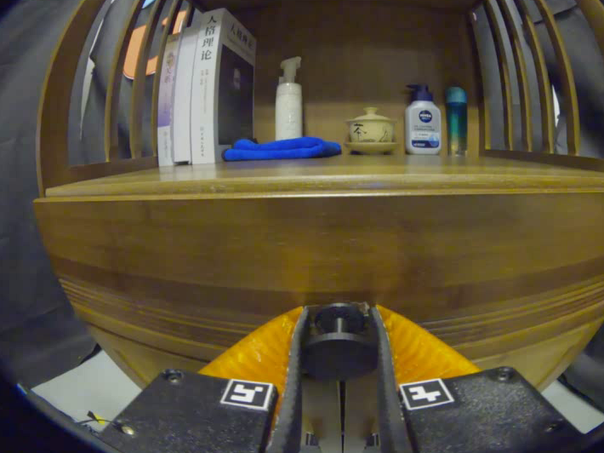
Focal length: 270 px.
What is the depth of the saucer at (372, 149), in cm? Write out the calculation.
Actual size ≈ 6.9 cm
Opposite edges: (348, 147), (394, 148)
Size in the image = √((394 - 348)² + (148 - 147)²) = 46 px
Depth = focal length · actual size / size in the image = 270 · 6.9 / 46 = 40.5 cm
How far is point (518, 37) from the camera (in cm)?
27.0
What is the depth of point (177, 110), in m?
0.298
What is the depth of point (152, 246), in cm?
13.1
